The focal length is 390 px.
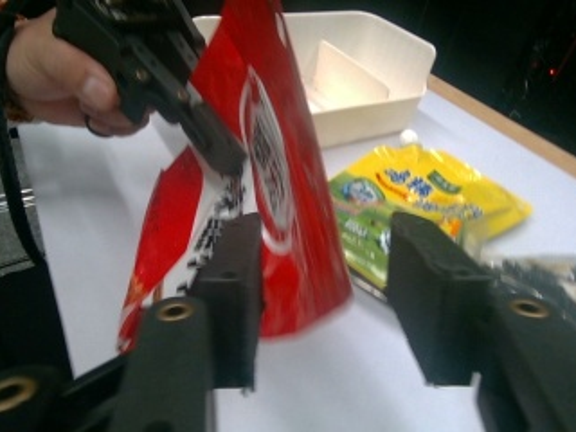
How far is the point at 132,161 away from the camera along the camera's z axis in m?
0.357

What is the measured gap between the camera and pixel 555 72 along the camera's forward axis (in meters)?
1.628

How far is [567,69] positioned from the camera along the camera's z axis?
1575mm

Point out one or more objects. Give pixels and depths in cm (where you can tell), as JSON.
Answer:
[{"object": "yellow pouch", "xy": [423, 191], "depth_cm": 35.0}, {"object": "white divided tray", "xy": [362, 54]}]

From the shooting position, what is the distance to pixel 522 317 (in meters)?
0.063

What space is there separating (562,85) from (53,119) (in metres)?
1.929

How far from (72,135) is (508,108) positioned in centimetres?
191.9

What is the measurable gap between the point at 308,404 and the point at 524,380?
184 millimetres

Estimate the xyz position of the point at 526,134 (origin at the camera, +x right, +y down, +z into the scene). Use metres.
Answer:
(0.332, -0.114, 0.537)

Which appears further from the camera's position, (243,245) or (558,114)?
(558,114)

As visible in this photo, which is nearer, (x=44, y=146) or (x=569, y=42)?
(x=44, y=146)

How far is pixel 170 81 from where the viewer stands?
0.202 m

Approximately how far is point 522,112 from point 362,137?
1.733m

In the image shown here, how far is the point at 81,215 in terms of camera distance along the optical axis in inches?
11.92

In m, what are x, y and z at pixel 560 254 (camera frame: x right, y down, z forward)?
(0.235, 0.033, 0.331)

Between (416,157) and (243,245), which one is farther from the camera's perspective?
(416,157)

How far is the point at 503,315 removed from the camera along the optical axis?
0.209ft

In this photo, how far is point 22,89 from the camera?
238 mm
